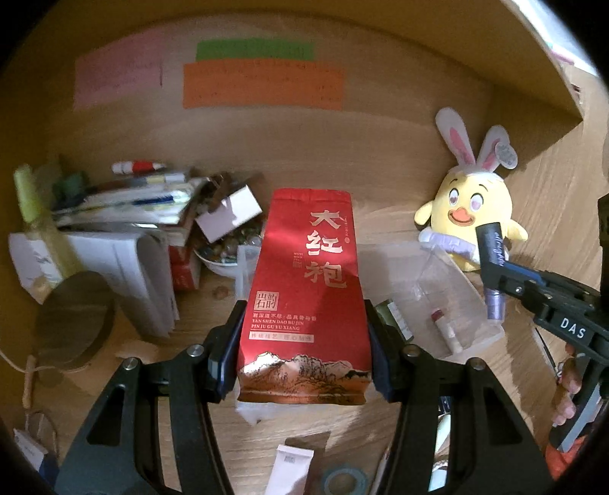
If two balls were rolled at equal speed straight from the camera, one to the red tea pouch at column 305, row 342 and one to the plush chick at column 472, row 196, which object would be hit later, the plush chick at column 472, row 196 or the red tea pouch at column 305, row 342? The plush chick
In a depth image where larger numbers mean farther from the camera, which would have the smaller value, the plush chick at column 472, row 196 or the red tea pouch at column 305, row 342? The red tea pouch
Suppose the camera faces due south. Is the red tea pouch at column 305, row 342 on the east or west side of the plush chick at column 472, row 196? East
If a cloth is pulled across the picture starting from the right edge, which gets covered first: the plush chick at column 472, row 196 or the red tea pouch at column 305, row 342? The plush chick
